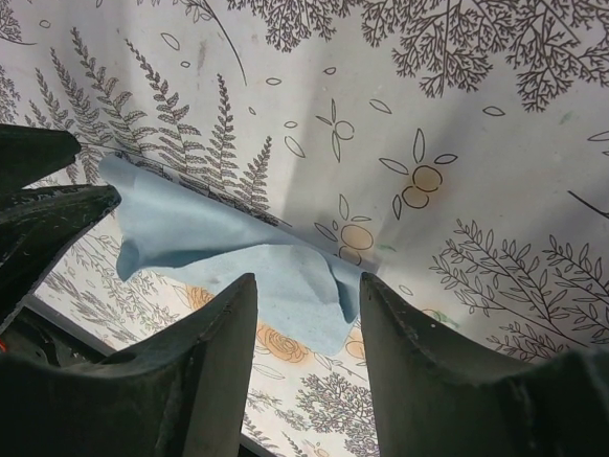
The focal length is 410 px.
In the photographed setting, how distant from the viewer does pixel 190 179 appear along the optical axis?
180 mm

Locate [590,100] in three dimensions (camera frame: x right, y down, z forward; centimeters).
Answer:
(7.3, -3.3, 10.3)

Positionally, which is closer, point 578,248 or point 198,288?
point 578,248

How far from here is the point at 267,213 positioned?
0.560 feet

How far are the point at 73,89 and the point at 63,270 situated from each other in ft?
0.468

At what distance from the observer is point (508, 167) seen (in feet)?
0.392

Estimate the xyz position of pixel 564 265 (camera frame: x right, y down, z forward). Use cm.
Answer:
(8.2, 1.1, 12.6)

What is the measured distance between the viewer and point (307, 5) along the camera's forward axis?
0.123 m

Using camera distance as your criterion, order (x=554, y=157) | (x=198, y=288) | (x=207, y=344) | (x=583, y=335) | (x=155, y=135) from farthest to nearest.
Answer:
(x=198, y=288) > (x=155, y=135) > (x=583, y=335) > (x=554, y=157) > (x=207, y=344)

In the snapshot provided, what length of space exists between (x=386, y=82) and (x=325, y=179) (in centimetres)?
4.1

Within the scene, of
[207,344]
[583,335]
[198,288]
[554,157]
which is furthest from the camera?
[198,288]

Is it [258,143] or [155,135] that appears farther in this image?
[155,135]

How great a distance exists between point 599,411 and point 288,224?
0.141 m

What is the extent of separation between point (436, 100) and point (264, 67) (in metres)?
0.058

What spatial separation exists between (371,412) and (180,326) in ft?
0.479

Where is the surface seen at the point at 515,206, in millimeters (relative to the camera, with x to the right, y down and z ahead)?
(65, -7, 124)

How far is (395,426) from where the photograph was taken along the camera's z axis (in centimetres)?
9.1

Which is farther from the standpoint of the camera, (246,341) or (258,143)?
(258,143)

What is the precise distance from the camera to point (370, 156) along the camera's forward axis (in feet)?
0.451

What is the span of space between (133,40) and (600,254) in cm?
17.8

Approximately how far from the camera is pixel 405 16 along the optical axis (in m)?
0.112

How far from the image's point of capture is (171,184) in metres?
0.185

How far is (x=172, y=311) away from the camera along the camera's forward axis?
0.793 feet
